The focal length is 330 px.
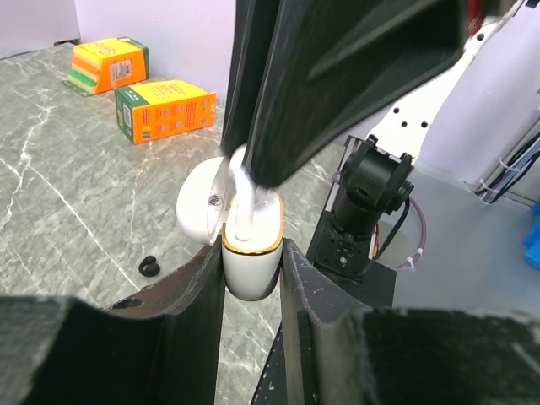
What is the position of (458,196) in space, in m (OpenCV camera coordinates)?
(0.377, -0.017, 0.651)

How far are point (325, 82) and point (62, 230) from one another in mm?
414

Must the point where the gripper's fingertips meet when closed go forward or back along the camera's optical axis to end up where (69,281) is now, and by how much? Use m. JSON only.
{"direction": "forward", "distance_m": 0.208}

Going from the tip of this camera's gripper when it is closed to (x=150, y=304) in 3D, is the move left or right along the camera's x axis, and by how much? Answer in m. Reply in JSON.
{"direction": "left", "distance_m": 0.021}

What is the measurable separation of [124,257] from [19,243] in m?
0.118

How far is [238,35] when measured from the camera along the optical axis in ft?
0.334

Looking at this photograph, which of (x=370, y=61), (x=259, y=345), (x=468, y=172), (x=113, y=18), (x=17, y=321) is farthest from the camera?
(x=113, y=18)

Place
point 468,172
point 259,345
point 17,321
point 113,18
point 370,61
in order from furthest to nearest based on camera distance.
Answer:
point 113,18 > point 468,172 > point 259,345 > point 370,61 > point 17,321

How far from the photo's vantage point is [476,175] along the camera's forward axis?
0.686 meters

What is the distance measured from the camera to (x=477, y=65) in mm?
575

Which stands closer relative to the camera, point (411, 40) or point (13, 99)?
point (411, 40)

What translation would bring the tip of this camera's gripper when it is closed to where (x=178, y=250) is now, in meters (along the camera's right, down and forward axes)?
(-0.109, 0.040, 0.270)

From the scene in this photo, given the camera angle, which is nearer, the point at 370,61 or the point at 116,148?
the point at 370,61

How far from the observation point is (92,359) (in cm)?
4.2

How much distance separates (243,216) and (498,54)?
0.648 m

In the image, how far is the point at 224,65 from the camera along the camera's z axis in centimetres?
73.3

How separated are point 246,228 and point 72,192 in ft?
1.398

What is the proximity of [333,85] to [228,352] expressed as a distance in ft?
1.022

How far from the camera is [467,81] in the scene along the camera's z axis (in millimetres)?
593

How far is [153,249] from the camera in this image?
412 mm

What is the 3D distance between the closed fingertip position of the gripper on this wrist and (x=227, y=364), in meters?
0.234

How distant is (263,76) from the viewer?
0.095 meters

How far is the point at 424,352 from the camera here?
0.031 m

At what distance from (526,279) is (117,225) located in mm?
617

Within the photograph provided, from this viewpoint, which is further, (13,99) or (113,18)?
(113,18)

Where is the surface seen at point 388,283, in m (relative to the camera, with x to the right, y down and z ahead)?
(0.162, 0.107, 0.447)

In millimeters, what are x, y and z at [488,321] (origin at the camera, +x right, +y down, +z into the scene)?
(22, 12, 33)
